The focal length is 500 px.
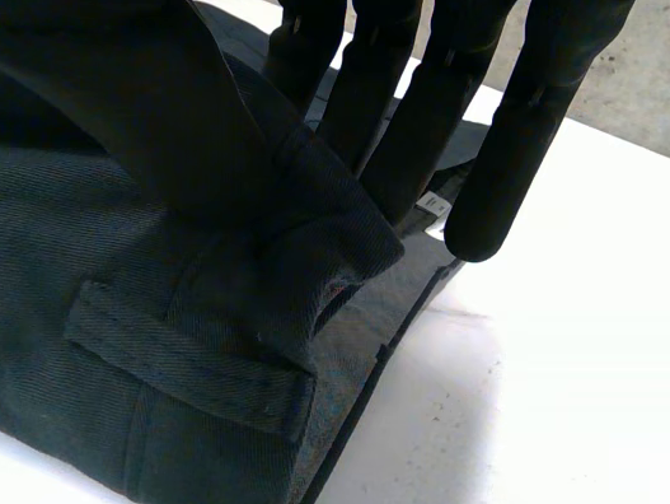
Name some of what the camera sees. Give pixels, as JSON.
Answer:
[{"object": "waistband", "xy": [210, 453]}]

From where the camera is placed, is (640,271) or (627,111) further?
(627,111)

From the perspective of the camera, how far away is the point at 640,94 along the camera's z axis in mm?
583

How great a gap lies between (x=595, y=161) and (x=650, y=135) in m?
0.157

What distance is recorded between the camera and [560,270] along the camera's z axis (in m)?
0.284

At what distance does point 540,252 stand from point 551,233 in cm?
3.1

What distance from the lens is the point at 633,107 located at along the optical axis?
0.592 meters

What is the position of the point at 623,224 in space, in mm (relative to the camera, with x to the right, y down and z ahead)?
(210, -20, 369)

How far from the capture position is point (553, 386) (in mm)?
214

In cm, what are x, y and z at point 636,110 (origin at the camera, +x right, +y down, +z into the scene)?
(35.3, -16.6, 59.1)

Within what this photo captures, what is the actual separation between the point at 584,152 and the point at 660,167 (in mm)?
103

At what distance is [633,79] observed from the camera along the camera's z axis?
58.2 centimetres

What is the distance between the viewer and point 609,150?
21.52 inches

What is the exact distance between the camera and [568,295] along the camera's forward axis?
0.265 meters

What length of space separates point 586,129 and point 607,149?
64 millimetres

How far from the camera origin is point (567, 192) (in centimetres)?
39.4

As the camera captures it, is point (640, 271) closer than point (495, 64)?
Yes
